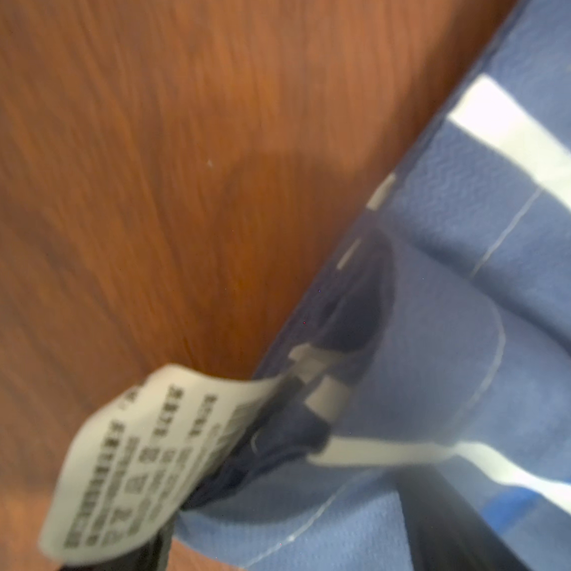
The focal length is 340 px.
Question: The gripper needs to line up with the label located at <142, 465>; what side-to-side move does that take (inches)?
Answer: left 1.1

